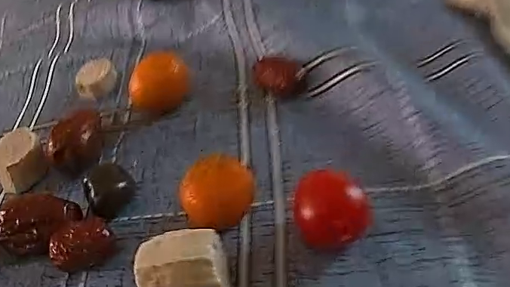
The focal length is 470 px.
Would you mind estimating how wide the red tomato is? ~29 mm.
How far away does the red tomato sit from the point where this was shot? ~164 mm.
